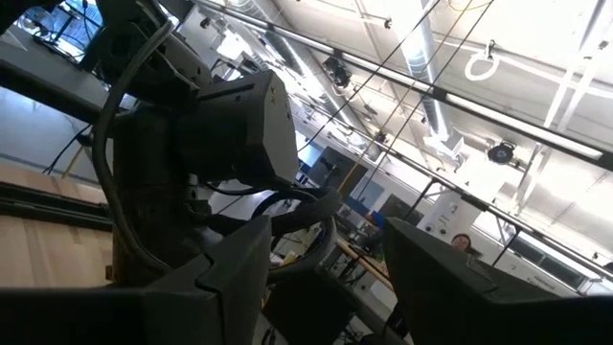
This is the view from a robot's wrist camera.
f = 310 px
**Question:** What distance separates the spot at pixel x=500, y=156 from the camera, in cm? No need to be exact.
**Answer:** 381

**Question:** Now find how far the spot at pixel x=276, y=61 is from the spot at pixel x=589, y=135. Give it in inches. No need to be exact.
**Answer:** 159

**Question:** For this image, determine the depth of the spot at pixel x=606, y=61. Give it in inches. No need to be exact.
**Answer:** 86

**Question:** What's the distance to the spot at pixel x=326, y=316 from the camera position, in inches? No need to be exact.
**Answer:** 91

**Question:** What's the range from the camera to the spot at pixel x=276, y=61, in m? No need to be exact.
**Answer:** 5.01

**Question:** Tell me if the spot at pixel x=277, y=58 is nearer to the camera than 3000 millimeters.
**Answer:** No.

